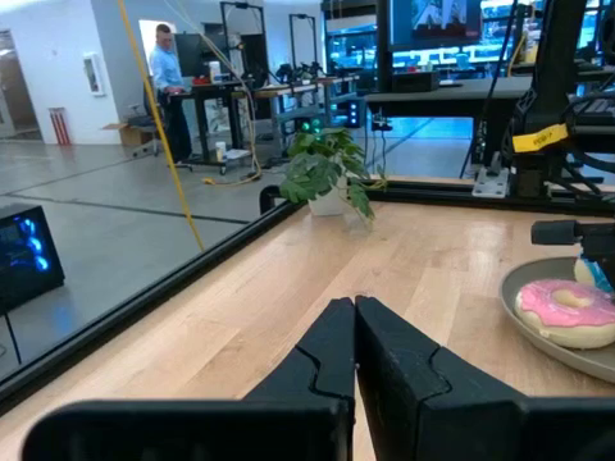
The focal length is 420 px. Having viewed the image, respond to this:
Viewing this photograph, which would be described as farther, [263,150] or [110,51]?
[110,51]

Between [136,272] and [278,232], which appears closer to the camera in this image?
[278,232]

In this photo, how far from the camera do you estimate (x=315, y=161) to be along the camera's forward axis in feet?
2.189

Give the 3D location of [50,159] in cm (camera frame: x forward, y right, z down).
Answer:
(524.9, -325.7, -90.1)

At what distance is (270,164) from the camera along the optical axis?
4572 mm

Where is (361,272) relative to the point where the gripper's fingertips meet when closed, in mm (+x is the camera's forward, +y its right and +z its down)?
(413, 57, 32)

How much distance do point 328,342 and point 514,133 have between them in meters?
0.642

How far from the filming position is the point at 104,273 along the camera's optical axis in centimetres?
253.7

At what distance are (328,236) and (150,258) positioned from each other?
2319 mm

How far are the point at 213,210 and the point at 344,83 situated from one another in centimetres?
217.9

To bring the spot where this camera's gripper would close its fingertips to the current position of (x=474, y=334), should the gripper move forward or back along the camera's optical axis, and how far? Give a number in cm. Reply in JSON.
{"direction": "forward", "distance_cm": 27.6}

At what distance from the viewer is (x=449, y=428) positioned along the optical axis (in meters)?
0.049

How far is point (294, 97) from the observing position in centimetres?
463.6

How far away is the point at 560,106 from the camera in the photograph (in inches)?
22.46

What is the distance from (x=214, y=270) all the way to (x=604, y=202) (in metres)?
0.596

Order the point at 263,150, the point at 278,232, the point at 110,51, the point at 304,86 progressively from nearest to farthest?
the point at 278,232 → the point at 304,86 → the point at 263,150 → the point at 110,51

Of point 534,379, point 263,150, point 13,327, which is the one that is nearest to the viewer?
point 534,379

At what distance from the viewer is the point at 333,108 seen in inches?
178.90

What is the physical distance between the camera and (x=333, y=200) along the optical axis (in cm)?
67.8

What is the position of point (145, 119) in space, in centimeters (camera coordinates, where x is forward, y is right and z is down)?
(547.9, -213.8, -146.1)

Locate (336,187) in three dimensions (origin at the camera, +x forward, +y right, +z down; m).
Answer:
(0.662, 0.046, -0.068)

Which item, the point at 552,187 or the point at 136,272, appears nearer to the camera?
the point at 552,187

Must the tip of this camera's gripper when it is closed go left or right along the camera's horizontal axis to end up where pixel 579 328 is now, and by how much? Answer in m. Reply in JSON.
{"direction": "right", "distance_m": 0.213}

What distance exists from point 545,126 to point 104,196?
4.306 meters

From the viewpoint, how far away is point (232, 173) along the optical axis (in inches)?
172.90

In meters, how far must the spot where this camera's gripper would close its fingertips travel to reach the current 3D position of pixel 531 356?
0.314

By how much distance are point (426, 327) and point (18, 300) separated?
260.9 cm
